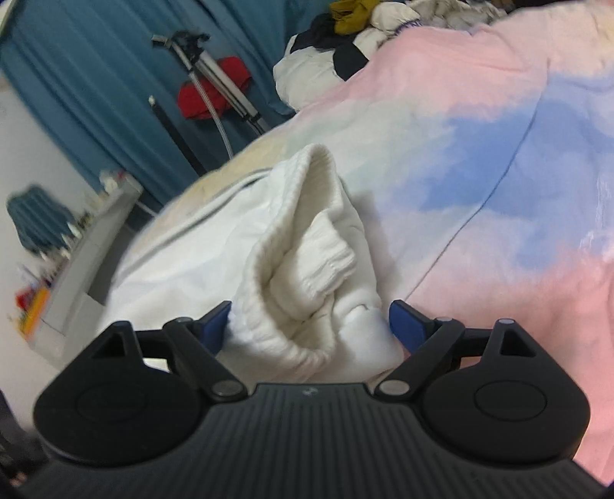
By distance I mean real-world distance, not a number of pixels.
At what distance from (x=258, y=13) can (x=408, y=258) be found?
1457 millimetres

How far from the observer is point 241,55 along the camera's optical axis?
1.214m

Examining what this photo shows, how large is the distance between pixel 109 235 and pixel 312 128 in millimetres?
1449

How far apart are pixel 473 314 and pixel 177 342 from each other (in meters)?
0.161

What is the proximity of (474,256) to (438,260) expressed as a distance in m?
0.027

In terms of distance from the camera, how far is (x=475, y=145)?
232mm

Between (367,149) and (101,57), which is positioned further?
(101,57)

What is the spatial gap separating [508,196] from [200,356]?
0.758 feet

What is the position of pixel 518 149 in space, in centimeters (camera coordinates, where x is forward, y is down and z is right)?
(20.5, -8.4, 18.9)

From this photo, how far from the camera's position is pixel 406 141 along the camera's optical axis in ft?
0.947

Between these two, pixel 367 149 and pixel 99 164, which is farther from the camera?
pixel 99 164

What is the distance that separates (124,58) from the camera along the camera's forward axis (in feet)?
3.655

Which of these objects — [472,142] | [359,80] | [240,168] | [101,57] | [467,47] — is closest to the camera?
[472,142]

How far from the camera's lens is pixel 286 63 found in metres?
1.074

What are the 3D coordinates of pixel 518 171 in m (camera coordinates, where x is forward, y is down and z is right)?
(0.195, -0.060, 0.176)

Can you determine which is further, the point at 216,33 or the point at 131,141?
the point at 131,141

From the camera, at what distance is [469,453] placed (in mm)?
39

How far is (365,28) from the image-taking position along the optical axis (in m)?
0.820

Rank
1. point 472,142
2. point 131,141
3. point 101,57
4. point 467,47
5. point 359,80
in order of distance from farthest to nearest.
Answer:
1. point 131,141
2. point 101,57
3. point 359,80
4. point 467,47
5. point 472,142

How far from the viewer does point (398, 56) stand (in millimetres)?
366

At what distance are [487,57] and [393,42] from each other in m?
0.198

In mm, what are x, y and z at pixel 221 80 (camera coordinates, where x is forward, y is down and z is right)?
(1090, -712, -408)

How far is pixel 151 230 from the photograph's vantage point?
0.576m
